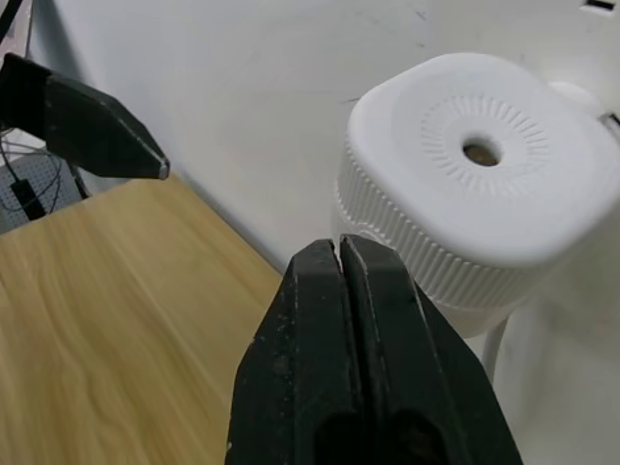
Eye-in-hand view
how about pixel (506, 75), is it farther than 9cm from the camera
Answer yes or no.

Yes

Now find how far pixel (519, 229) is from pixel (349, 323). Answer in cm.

Approximately 5.4cm

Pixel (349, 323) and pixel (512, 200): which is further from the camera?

Pixel (512, 200)

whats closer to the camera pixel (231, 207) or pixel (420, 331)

Pixel (420, 331)

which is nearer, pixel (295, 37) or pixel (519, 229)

Pixel (519, 229)

